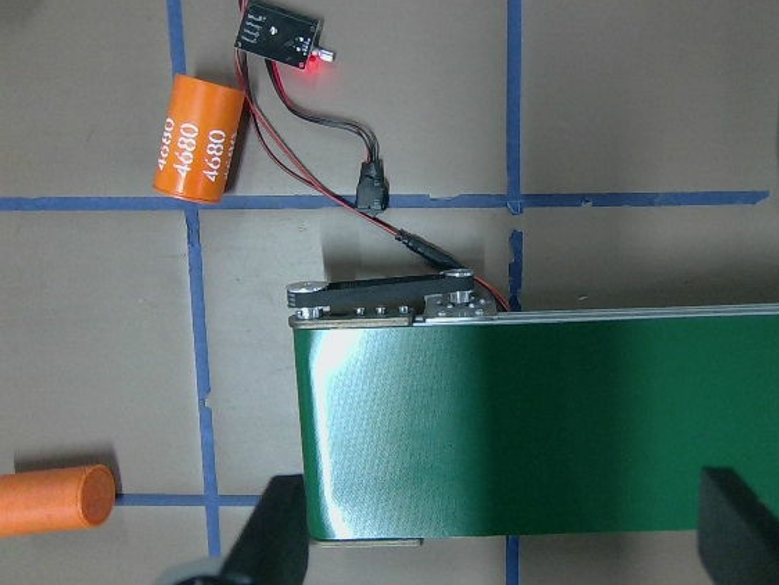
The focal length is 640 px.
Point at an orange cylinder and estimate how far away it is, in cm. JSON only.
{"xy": [198, 137], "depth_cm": 42.7}
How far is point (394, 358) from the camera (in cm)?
41.6
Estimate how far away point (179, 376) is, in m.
0.497
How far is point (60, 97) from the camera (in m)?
0.465
